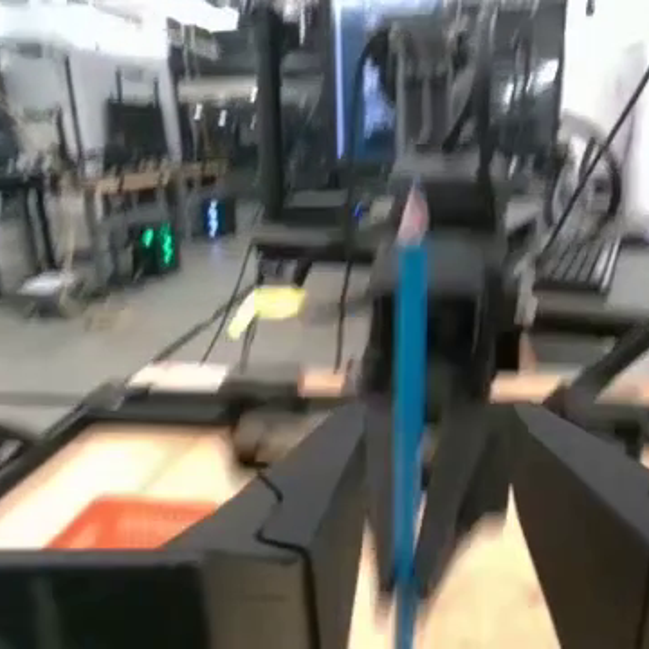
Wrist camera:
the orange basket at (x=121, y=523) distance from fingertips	0.395 m
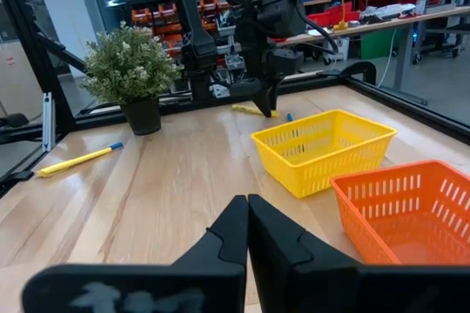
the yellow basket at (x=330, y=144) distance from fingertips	0.367 m
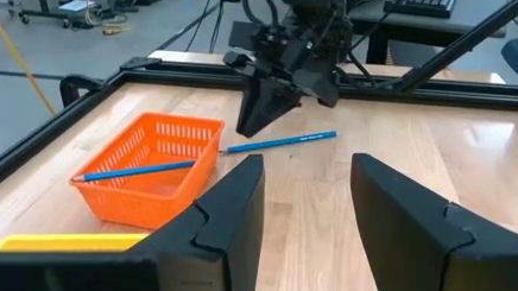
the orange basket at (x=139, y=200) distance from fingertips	0.298 m
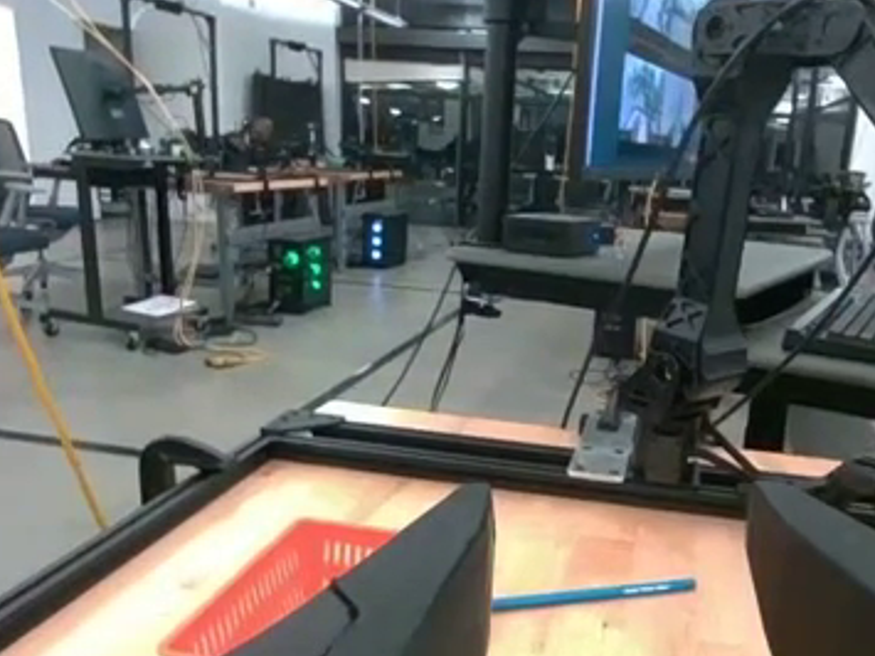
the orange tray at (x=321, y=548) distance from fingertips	0.437 m
